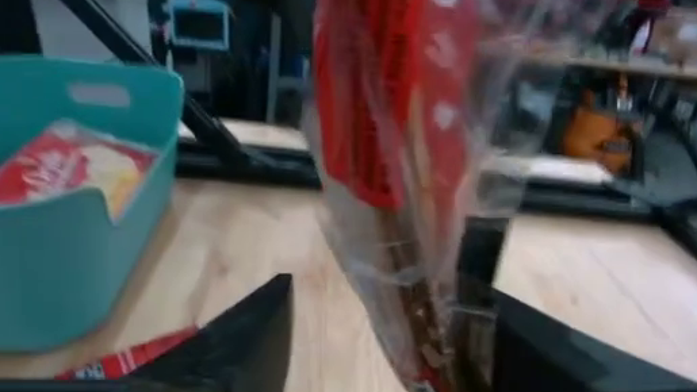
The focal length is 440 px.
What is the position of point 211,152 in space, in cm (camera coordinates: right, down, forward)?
(-15.5, -4.9, 49.2)

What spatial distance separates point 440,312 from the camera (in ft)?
0.266

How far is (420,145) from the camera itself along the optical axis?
75 mm

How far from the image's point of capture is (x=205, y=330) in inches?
2.80

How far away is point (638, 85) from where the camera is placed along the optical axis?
9.331 feet

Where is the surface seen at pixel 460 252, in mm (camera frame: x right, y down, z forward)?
(20, 10, 80)

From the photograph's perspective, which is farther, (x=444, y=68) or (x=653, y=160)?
(x=653, y=160)

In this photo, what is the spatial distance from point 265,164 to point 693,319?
0.423 metres

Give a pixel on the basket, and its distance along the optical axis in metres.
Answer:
(27,226), 0.204 metres

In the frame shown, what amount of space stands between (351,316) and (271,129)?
1.203ft

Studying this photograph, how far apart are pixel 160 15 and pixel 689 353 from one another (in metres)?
2.496

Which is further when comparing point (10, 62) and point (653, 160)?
point (653, 160)

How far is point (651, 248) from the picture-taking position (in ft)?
1.576

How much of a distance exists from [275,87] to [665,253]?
7.866 ft

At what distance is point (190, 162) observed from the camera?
1.551 ft

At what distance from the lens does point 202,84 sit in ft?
8.171

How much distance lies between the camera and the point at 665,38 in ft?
9.502

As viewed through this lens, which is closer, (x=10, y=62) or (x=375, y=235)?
(x=375, y=235)
